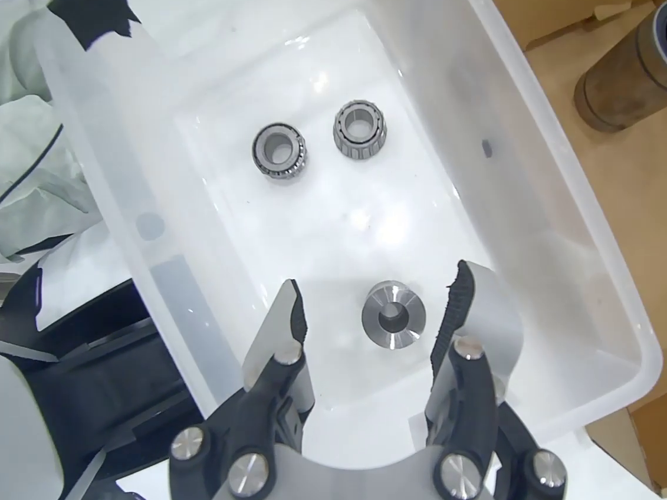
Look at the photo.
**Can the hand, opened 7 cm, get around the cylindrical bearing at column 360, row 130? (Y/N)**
Y

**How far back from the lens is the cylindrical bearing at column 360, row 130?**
19.9 cm

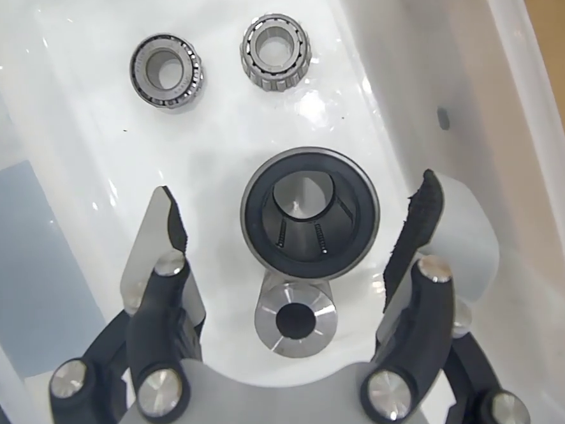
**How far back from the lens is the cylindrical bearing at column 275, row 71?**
15.6 cm

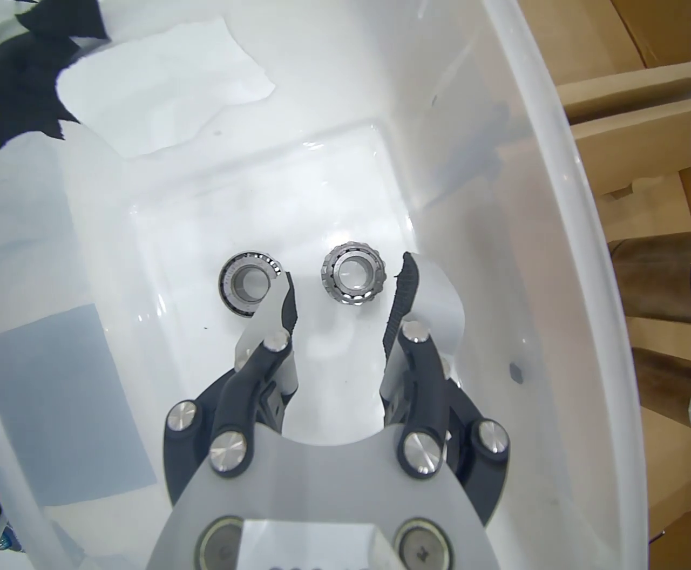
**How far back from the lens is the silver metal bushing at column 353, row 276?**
15.3 cm

